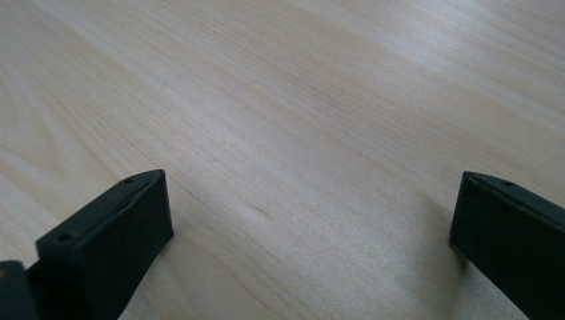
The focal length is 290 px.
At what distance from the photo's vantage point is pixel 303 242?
0.098 m

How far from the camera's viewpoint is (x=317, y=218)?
102 mm

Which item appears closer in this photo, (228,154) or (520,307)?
(520,307)

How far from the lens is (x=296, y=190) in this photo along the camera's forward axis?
10.6 cm

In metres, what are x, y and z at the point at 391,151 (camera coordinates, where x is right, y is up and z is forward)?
(0.043, 0.003, 0.113)

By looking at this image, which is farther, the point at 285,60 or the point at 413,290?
the point at 285,60

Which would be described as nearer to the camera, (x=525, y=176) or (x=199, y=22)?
(x=525, y=176)

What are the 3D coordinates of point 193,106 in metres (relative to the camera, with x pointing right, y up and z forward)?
(-0.037, 0.023, 0.122)

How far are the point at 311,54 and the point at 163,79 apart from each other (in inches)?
2.67

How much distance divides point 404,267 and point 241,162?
0.067 meters

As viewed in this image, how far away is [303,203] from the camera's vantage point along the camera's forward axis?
0.342 feet

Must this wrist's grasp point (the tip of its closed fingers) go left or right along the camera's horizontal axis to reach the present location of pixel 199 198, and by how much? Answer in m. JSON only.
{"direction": "left", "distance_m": 0.039}

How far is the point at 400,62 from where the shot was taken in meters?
0.132

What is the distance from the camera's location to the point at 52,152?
4.44 inches

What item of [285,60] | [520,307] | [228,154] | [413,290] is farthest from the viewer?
[285,60]

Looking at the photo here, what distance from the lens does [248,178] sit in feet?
0.355

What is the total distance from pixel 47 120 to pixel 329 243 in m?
0.124

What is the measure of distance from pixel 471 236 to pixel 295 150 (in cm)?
6.3

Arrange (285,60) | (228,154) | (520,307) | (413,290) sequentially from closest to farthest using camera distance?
1. (520,307)
2. (413,290)
3. (228,154)
4. (285,60)

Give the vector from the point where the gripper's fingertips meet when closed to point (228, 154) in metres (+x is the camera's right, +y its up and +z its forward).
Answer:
(-0.030, 0.009, 0.000)

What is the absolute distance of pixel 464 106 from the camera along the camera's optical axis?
12.2 centimetres

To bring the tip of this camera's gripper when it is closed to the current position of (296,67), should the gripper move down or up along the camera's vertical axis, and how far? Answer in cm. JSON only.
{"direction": "up", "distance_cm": 4.8}

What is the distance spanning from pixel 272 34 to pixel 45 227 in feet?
0.399

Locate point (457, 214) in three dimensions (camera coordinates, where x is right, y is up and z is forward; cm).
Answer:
(5.0, -1.6, 8.3)

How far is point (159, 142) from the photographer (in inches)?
4.52

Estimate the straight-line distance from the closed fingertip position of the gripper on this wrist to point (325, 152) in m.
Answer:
0.012

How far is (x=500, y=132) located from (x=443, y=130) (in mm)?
23
